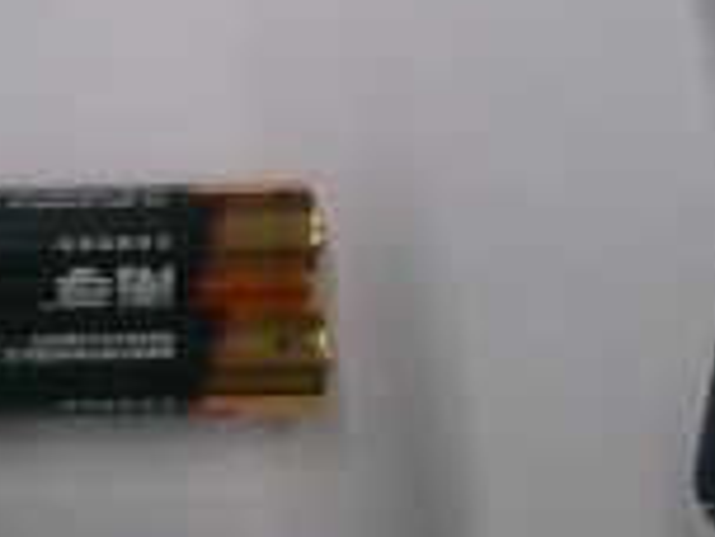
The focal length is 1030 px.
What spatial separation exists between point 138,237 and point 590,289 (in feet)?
0.197

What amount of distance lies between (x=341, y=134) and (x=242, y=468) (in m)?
0.046

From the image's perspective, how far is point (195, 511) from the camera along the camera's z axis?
125mm

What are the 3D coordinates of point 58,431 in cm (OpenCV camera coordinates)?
(-3.7, 2.0, 12.4)

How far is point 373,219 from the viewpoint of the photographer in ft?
0.453

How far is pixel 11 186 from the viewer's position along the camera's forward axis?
129 mm

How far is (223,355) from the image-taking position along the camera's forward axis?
11.6cm

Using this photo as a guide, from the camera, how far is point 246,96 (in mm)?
138

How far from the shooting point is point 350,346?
0.438 ft

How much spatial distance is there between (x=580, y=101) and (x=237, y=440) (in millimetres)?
65

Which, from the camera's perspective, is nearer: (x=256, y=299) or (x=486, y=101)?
(x=256, y=299)

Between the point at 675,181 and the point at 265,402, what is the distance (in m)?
0.065

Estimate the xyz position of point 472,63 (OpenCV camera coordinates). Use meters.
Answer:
(0.015, -0.028, 0.146)

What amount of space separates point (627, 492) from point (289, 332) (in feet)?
0.160

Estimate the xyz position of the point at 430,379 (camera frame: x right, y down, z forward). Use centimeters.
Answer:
(0.8, 1.4, 13.5)

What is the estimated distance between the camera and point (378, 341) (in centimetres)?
13.5

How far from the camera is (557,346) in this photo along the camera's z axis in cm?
13.9

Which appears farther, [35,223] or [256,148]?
[256,148]

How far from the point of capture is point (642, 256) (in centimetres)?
14.4
